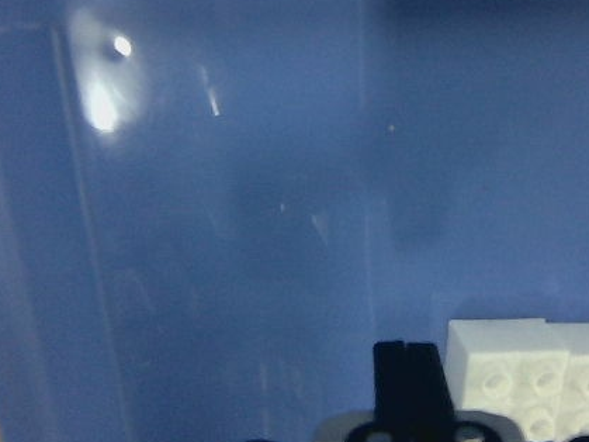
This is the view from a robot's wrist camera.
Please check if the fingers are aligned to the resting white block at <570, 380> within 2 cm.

No

